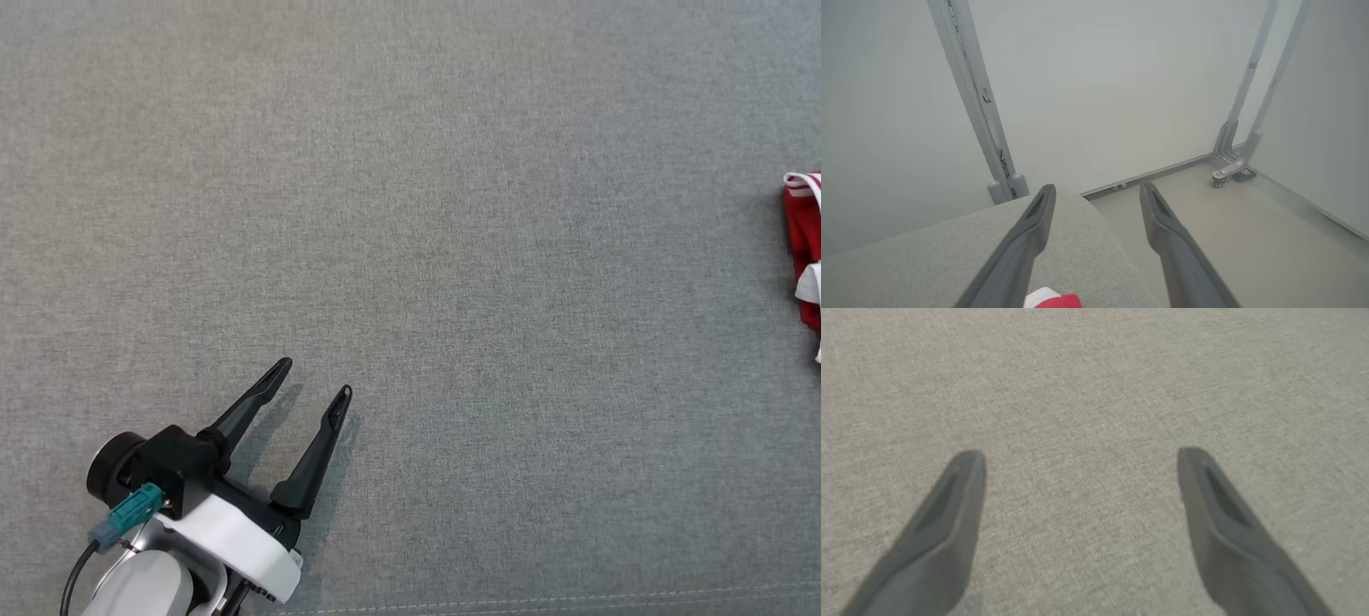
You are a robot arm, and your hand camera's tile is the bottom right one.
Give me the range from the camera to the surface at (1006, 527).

Approximately 15.4 centimetres.

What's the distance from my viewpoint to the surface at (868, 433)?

Approximately 16.6 centimetres.

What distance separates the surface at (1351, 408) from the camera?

Approximately 25.0 centimetres.

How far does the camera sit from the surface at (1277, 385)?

Approximately 24.4 centimetres.

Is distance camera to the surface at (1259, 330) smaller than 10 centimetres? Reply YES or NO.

NO.

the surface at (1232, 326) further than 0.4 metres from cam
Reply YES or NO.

NO.

